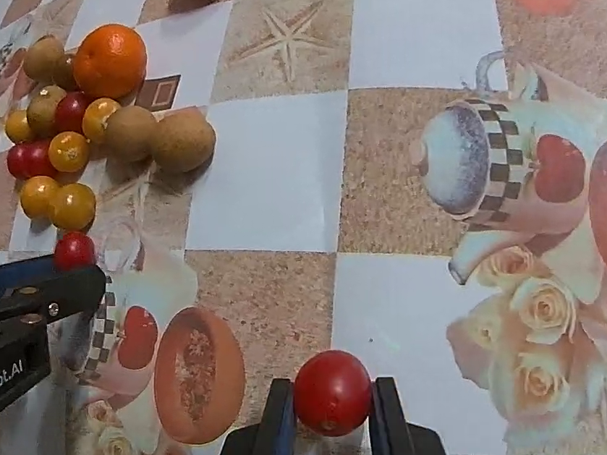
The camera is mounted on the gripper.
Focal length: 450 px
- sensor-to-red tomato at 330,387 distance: 10.7 cm
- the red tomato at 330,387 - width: 2.0 cm
